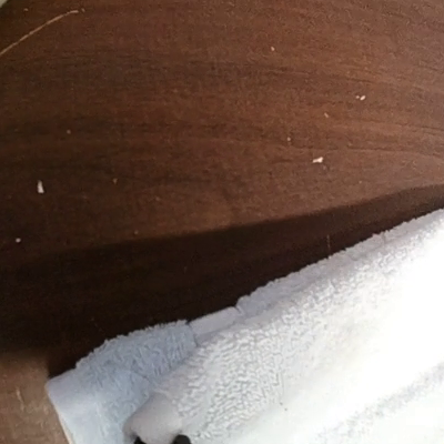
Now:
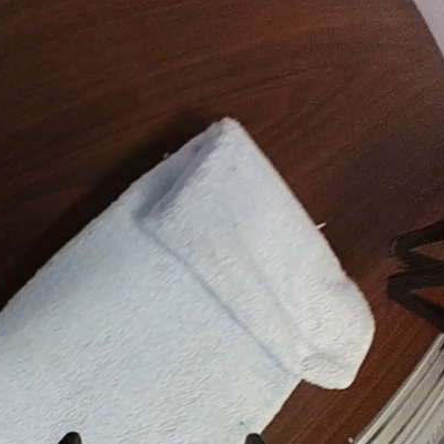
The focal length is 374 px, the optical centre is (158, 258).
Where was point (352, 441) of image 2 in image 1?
out of view
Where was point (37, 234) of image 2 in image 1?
[418, 184]
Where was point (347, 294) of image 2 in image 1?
out of view
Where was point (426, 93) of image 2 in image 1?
out of view
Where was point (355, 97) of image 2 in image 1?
out of view
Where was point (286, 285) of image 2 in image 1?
out of view
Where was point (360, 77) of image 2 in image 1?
out of view
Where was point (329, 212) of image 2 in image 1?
out of view
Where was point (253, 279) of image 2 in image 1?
out of view
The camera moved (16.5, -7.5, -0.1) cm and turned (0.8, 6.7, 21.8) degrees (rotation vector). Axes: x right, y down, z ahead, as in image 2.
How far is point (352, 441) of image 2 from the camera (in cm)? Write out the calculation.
Same point in image 1: out of view, so can't triangulate
Depth ≈ 26.4 cm
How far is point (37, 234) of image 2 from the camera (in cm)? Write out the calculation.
Same point in image 1: (418, 184)
Lens distortion: too large to triangulate
Depth ≈ 19.1 cm
